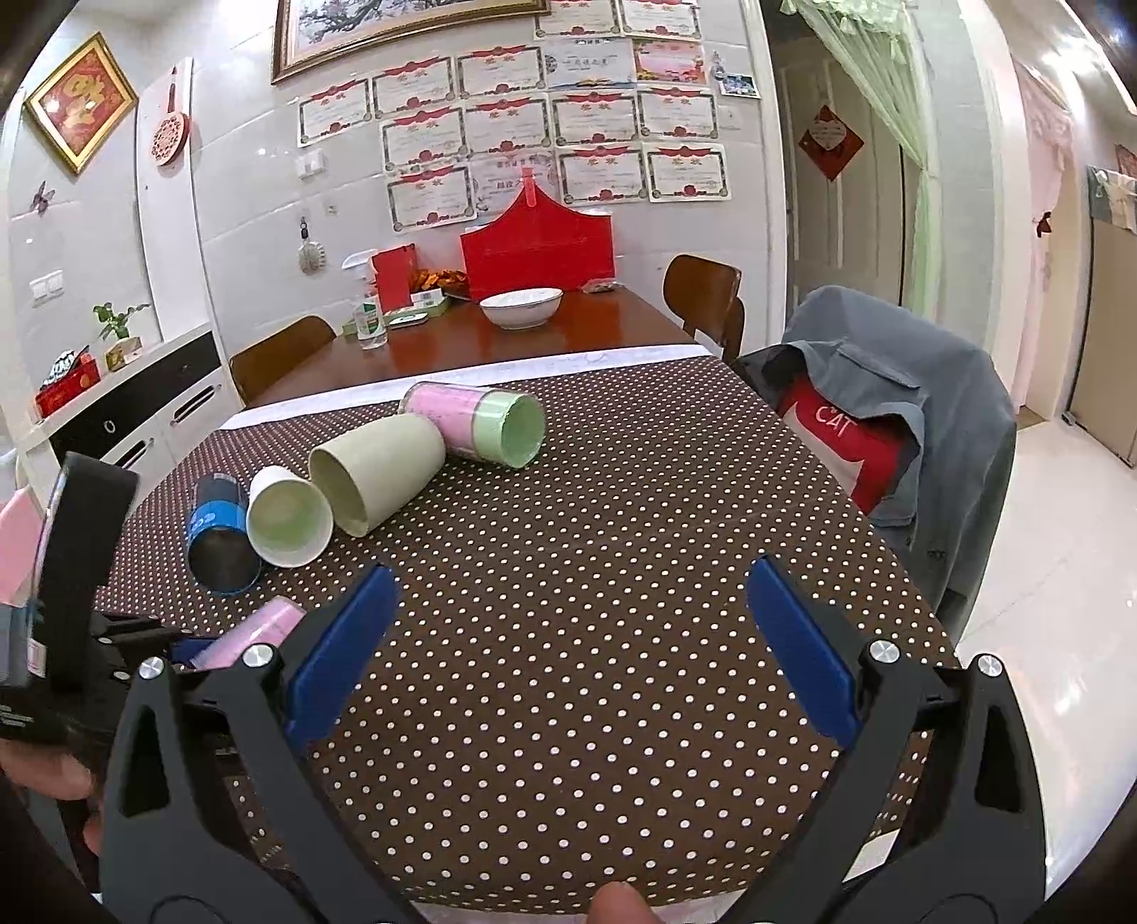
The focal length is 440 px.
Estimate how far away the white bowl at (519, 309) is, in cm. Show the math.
Physical span ≈ 14.8 cm
Edges: (484, 314), (558, 304)
Span in pixels = √((558 − 484)² + (314 − 304)²) = 75 px
Distance from the camera = focal length × physical span / span in pixels = 440 × 14.8 / 75 = 86.8 cm
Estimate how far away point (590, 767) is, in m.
0.161
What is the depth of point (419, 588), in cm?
27.4
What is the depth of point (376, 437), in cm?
32.4
